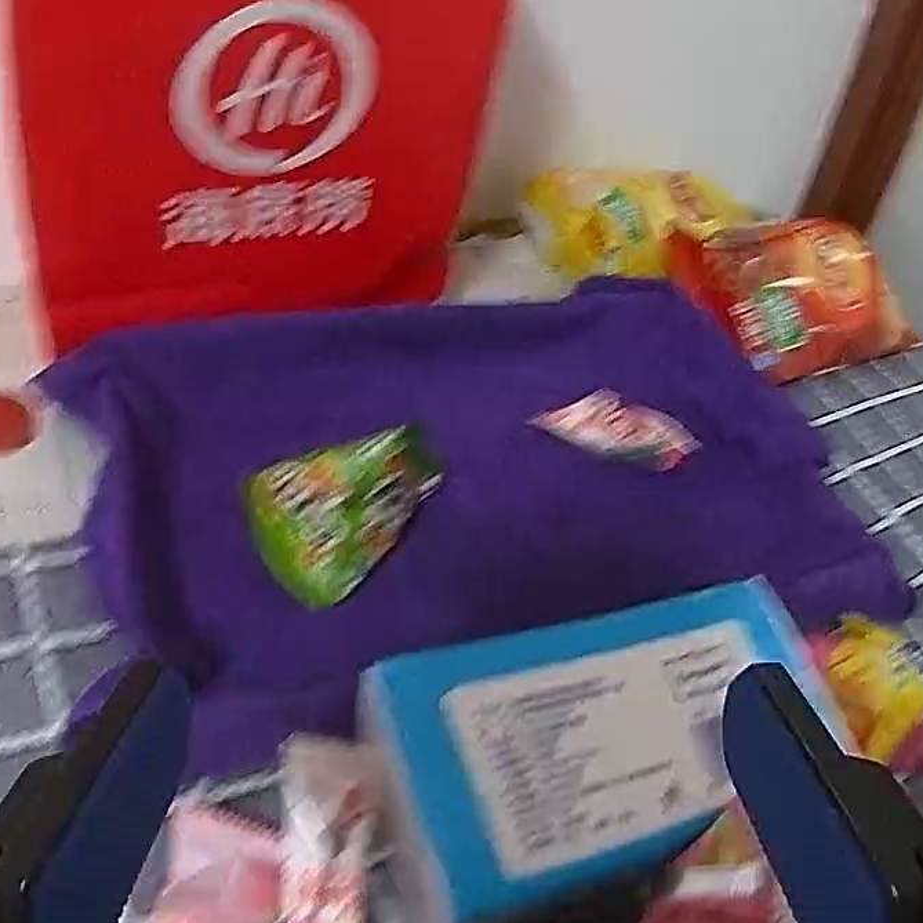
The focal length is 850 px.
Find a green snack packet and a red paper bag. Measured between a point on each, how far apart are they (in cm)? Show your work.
Green snack packet: at (330, 511), depth ≈ 33.0 cm
Red paper bag: at (261, 11), depth ≈ 30.4 cm
Difference across the image ≈ 20.3 cm
Depth difference = 33.0 − 30.4 = 2.6 cm
Total distance = √(difference across the image² + depth difference²) = √(20.3² + 2.6²) = 20.5 cm
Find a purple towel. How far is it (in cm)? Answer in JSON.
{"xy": [537, 529], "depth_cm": 38.7}
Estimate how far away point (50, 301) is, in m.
0.365
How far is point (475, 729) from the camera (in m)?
0.251
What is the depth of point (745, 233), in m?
0.511
